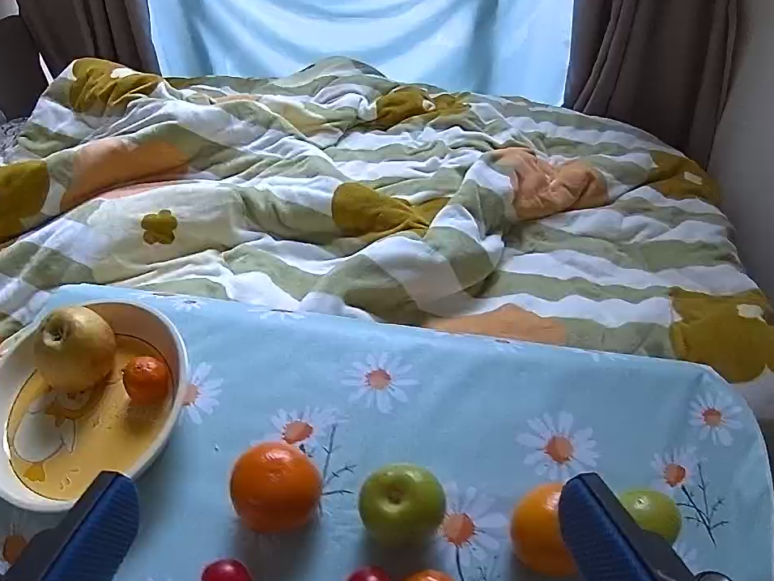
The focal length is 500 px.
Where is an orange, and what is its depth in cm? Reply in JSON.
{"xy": [274, 487], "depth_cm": 28.1}
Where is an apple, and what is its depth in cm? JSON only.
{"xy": [401, 498], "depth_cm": 27.5}
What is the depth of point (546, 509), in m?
0.26
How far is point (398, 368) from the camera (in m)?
0.39
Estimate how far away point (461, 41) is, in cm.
125.3
